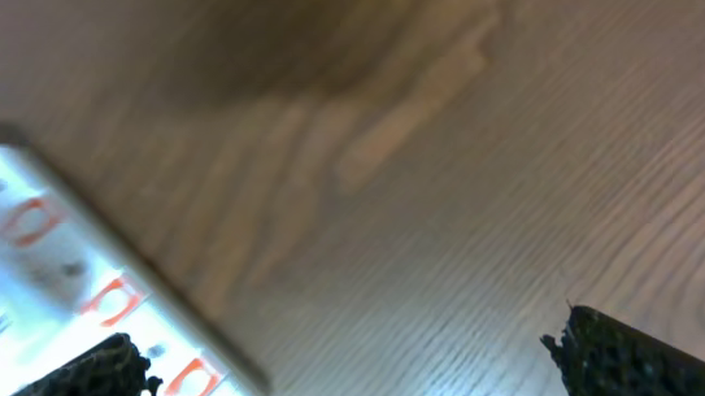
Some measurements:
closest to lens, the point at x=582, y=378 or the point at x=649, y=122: The point at x=582, y=378
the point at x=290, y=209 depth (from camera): 212 mm
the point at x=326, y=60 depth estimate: 211 mm
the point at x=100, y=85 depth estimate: 209 mm
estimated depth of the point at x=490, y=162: 213 mm
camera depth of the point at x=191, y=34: 209 mm
